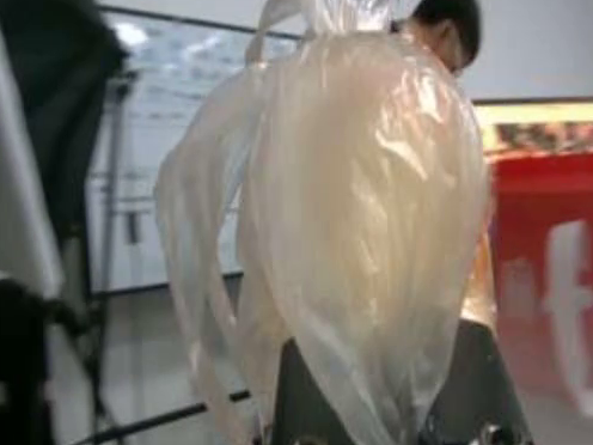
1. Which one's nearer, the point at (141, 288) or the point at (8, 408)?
point at (8, 408)
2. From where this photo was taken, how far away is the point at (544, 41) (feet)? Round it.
15
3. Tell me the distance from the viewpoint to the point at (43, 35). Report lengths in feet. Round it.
4
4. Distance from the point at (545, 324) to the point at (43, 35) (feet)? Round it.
3
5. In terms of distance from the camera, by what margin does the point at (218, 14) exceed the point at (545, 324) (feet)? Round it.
8
